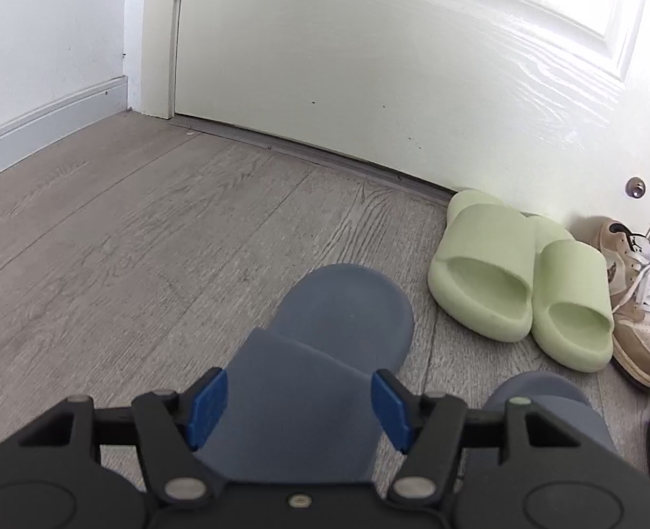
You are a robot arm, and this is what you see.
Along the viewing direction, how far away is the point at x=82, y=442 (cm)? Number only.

6.5

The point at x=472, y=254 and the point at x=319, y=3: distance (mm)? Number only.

378

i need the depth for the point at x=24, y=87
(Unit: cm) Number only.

39.4

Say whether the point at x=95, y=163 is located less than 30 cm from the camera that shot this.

No.

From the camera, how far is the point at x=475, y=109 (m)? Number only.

0.459

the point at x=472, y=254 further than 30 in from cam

No.

